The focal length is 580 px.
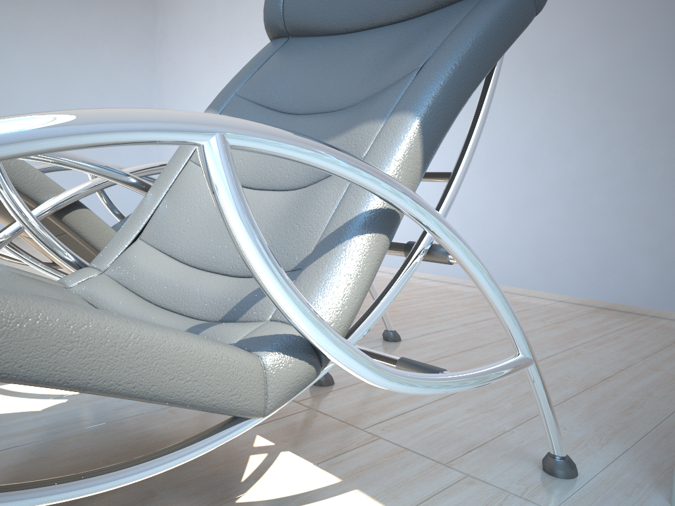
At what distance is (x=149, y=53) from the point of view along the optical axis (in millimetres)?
6583

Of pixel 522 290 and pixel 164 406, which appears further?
pixel 522 290

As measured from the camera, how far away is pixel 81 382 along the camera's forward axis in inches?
21.1

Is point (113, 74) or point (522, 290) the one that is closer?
point (522, 290)

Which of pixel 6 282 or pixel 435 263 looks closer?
pixel 6 282

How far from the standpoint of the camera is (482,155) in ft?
12.4

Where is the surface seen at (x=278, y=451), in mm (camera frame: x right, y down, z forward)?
(-135, 456, 1340)

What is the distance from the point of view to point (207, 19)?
5908 millimetres

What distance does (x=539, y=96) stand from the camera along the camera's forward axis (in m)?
3.50

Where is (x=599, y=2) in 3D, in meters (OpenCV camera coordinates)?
(1.45, -1.39, 3.23)

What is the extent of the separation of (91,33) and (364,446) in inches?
239

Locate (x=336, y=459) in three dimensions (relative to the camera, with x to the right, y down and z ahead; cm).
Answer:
(0, 46, 131)

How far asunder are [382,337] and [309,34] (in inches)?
54.2

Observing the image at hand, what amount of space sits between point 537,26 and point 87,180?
4778 mm

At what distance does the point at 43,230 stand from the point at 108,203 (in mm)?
1129

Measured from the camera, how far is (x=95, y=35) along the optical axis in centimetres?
615

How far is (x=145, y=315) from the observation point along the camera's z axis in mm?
982

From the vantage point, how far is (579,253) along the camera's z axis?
3.38 meters

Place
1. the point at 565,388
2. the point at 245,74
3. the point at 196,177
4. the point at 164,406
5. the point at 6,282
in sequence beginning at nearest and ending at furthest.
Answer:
the point at 6,282, the point at 196,177, the point at 245,74, the point at 164,406, the point at 565,388

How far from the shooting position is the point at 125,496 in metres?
1.12

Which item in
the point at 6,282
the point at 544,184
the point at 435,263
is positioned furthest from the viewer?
the point at 435,263

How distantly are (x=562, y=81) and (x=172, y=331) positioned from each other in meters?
3.33

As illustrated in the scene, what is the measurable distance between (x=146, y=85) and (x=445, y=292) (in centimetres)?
462
